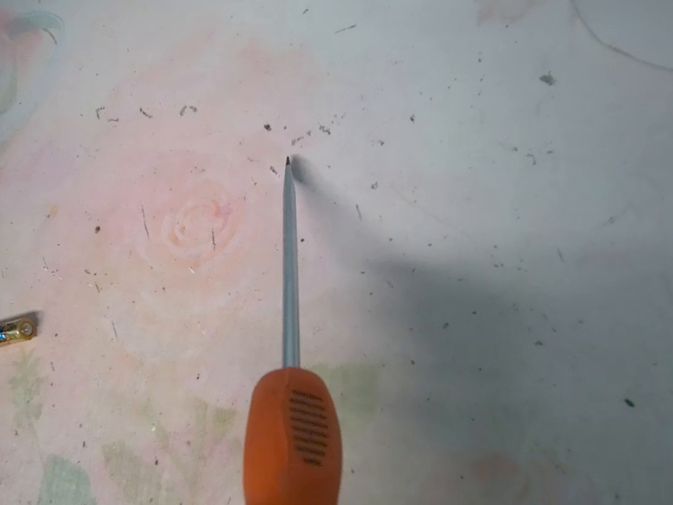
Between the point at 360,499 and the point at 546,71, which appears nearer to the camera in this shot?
the point at 360,499

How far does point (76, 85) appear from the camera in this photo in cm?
22.5

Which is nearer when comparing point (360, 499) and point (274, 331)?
point (360, 499)

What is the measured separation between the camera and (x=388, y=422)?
0.14 metres

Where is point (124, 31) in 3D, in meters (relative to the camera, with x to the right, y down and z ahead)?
(-0.118, -0.113, 0.228)

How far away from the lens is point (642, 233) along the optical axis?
14.5cm

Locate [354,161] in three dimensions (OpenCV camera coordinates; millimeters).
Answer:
(6, -33, 174)

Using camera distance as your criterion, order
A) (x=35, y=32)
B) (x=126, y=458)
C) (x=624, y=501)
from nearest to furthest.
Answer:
(x=624, y=501) → (x=126, y=458) → (x=35, y=32)

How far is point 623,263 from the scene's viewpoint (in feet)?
0.47

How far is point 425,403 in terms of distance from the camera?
14.1 cm

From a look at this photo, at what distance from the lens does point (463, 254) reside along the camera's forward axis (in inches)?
6.07

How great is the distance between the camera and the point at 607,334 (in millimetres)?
138

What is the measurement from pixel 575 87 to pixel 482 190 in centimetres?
4.6

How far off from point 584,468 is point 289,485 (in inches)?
3.99

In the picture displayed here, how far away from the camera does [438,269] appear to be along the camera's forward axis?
15.4 centimetres

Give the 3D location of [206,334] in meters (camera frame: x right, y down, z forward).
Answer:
(-0.055, 0.033, 0.165)

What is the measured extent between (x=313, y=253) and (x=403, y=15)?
0.10 m

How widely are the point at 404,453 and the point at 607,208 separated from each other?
10.1cm

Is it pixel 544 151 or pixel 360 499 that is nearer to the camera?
pixel 360 499

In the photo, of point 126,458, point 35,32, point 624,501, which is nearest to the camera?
point 624,501

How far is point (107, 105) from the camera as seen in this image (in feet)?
0.70

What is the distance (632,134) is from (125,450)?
217 mm

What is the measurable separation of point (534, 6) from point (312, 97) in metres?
0.09
